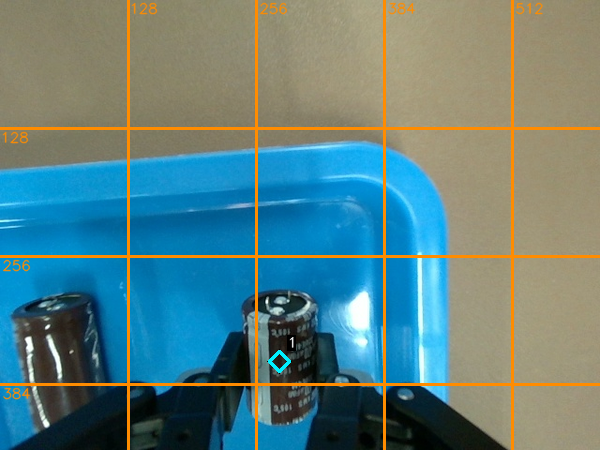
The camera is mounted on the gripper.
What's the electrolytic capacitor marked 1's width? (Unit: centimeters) 2.7
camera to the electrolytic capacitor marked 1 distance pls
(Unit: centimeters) 13.7
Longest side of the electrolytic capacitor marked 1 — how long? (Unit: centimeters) 5.2
